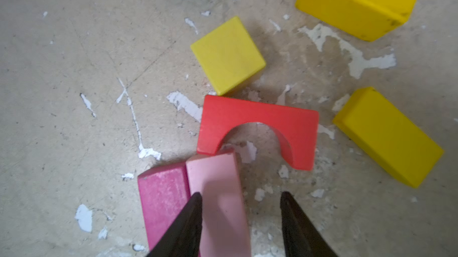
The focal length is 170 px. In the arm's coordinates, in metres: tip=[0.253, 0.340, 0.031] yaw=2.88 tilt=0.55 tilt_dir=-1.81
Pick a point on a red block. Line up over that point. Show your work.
Red block: at (226, 112)
Spot straight below the gripper: (238, 197)
Gap right in the image ≈ -0.006 m
Gap up in the image ≈ 0.047 m
Image right, in the arm's axes = (cos(yaw), sin(yaw)) = (cos(2.88), sin(2.88)) = (-0.966, 0.259)
Image up, in the arm's axes = (-sin(yaw), cos(yaw)) = (-0.259, -0.966)
Move = gap right × image right + gap up × image up = -0.006 × (-0.966, 0.259) + 0.047 × (-0.259, -0.966) = (-0.006, -0.047) m
Goal = tip + move = (0.253, 0.340) + (-0.006, -0.047) = (0.247, 0.293) m
Length of the move = √((-0.006)² + (-0.047)²) = 0.047 m
Lined up before the move (within 0.02 m)? 0.047 ≥ 0.02, so no
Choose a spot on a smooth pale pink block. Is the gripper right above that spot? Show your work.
Smooth pale pink block: at (213, 175)
Spot straight below the gripper: (238, 197)
Gap right in the image ≈ -0.016 m
Gap up in the image ≈ 0.012 m
Image right, in the arm's axes = (cos(yaw), sin(yaw)) = (cos(2.88), sin(2.88)) = (-0.966, 0.259)
Image up, in the arm's axes = (-sin(yaw), cos(yaw)) = (-0.259, -0.966)
Move = gap right × image right + gap up × image up = -0.016 × (-0.966, 0.259) + 0.012 × (-0.259, -0.966) = (0.012, -0.016) m
Goal = tip + move = (0.253, 0.340) + (0.012, -0.016) = (0.265, 0.324) m
Length of the move = √(0.012² + (-0.016)²) = 0.02000 m
Lined up (within 0.02 m)? 0.02000 ≥ 0.02, so no
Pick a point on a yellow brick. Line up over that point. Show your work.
Yellow brick: at (379, 128)
Spot straight below the gripper: (238, 197)
Gap right in the image ≈ 0.084 m
Gap up in the image ≈ 0.038 m
Image right, in the arm's axes = (cos(yaw), sin(yaw)) = (cos(2.88), sin(2.88)) = (-0.966, 0.259)
Image up, in the arm's axes = (-sin(yaw), cos(yaw)) = (-0.259, -0.966)
Move = gap right × image right + gap up × image up = 0.084 × (-0.966, 0.259) + 0.038 × (-0.259, -0.966) = (-0.091, -0.015) m
Goal = tip + move = (0.253, 0.340) + (-0.091, -0.015) = (0.162, 0.325) m
Length of the move = √((-0.091)² + (-0.015)²) = 0.092 m
Lined up before the move (within 0.02 m)? 0.092 ≥ 0.02, so no
